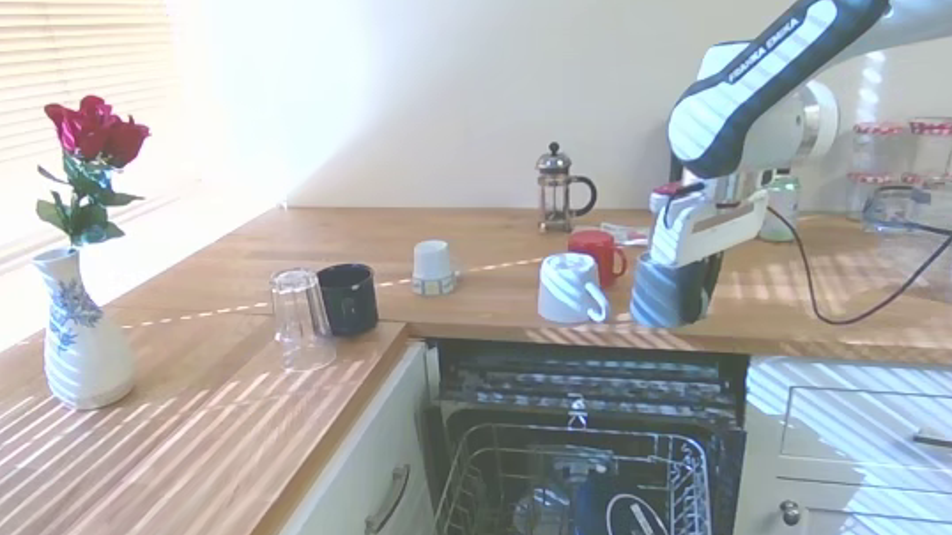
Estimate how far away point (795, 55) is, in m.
0.606
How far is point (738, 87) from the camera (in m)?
0.660
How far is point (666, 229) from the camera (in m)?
0.834
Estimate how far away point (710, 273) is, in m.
0.915
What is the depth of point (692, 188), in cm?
83.7
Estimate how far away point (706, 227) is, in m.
0.862
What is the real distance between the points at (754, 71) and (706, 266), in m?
0.313
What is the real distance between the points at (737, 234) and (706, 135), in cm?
25.6
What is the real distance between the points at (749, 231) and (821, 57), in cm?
36.4
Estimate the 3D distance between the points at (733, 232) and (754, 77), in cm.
29.8
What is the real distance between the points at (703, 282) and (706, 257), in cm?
3.5
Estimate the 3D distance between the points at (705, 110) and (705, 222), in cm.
19.7
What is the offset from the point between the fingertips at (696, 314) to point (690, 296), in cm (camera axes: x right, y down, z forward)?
-1.2, -2.4, -1.5
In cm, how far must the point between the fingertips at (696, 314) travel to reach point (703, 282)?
5.7
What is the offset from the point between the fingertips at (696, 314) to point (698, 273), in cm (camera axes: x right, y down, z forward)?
-1.2, -5.3, -4.2
